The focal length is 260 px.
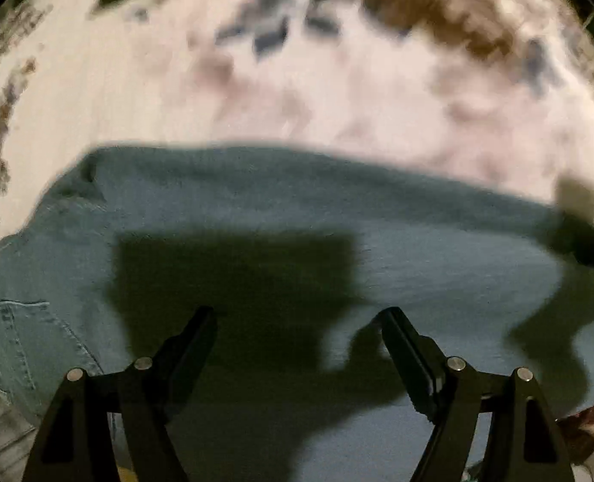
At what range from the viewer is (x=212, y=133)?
0.091 meters

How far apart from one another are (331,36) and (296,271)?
0.103m

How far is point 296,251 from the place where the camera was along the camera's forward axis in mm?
99

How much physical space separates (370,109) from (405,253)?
5.8cm

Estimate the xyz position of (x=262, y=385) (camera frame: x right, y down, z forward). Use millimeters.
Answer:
(-16, 69, 110)

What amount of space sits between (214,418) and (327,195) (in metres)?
0.127

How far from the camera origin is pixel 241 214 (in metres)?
0.097

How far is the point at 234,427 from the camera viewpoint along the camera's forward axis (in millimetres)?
113

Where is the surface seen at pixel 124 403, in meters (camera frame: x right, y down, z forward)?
(-0.047, 0.045, 0.049)

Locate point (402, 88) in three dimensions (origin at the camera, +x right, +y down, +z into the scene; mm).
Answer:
(44, -63, 88)

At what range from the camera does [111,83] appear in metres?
0.089

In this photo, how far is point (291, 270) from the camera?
100mm

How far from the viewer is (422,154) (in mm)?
90

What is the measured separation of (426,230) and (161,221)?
0.109 metres

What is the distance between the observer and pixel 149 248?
0.100 m

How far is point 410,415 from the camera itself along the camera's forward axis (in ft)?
0.361

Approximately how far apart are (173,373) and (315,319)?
0.196 ft
